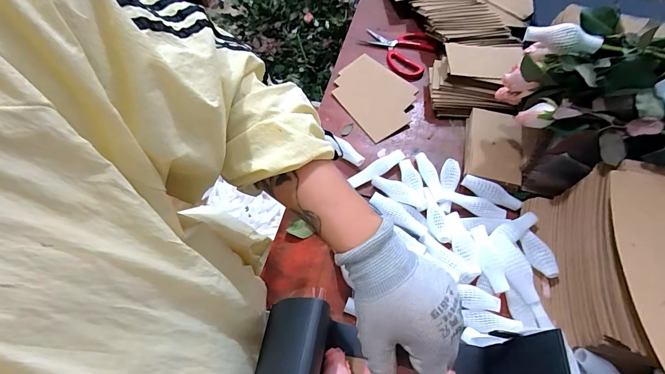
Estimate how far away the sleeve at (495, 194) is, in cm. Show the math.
Edges: (463, 179), (522, 205)
Physical size parallel to the image plane ≈ 9.7 cm
Apparent size = √((522 - 463)² + (205 - 179)²) = 64 px
Focal length ≈ 330 px
Distance = focal length × physical size / apparent size = 330 × 9.7 / 64 = 50.0 cm
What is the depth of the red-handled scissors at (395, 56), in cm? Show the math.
Edges: (363, 41), (435, 41)
Physical size parallel to the image plane ≈ 14.7 cm
Apparent size = 435 - 363 = 72 px
Distance = focal length × physical size / apparent size = 330 × 14.7 / 72 = 67.4 cm
